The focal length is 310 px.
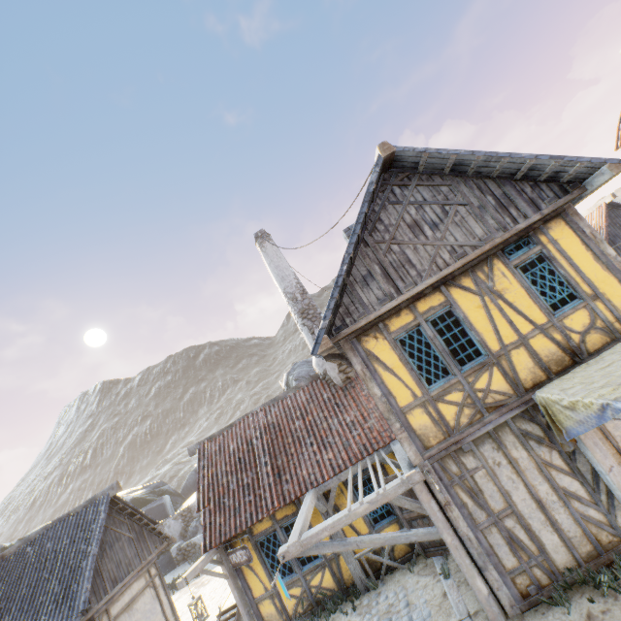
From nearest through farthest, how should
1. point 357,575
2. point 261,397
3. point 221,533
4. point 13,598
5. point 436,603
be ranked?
point 436,603 < point 357,575 < point 221,533 < point 13,598 < point 261,397

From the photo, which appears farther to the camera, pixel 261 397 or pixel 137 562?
pixel 261 397

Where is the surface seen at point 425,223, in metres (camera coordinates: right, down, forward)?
(2.55, -1.93, 6.90)

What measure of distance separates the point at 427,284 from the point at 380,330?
1.38m

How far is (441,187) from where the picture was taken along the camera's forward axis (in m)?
7.00

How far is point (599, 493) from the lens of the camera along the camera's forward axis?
5.78m

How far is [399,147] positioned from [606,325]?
5551 mm

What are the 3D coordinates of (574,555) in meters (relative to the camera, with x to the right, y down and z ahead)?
(4.82, 4.47, 5.66)

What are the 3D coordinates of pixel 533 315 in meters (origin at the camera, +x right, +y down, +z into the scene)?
(4.65, 0.11, 6.49)

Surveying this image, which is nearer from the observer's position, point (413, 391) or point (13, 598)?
point (413, 391)

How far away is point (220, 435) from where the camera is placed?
12.0m

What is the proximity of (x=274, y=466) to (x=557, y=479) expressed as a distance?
7521mm

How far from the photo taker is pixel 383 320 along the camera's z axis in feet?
22.6

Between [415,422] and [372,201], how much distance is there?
4.90 metres

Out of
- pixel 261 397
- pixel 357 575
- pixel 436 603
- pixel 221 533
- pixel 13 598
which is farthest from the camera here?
pixel 261 397

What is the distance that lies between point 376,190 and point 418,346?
3.66 m

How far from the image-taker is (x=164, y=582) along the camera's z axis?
39.0ft

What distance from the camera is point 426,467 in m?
6.27

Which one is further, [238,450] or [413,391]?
[238,450]

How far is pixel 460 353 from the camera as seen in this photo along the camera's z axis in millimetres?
6551

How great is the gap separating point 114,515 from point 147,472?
78.7m

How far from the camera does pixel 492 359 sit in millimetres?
6422

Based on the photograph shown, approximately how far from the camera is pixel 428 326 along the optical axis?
6.74 meters
